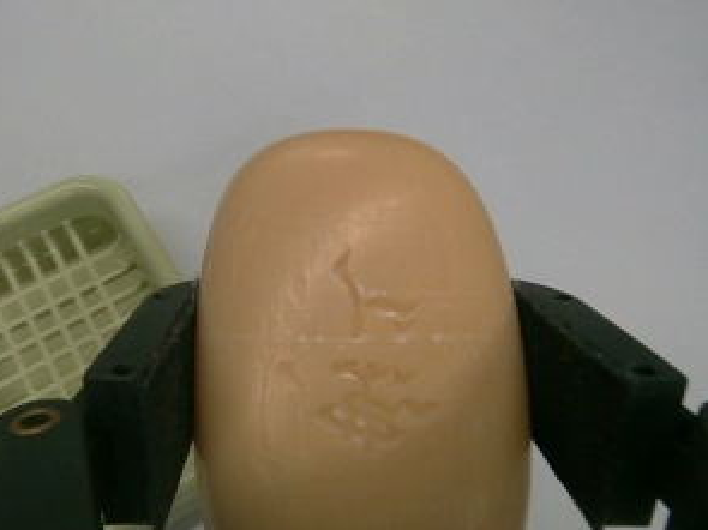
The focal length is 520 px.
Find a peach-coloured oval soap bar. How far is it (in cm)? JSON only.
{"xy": [361, 435], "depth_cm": 7.3}
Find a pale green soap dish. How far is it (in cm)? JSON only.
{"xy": [18, 291], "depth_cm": 18.9}
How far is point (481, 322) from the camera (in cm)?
8.0
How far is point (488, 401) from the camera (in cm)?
7.8
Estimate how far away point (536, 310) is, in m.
0.086
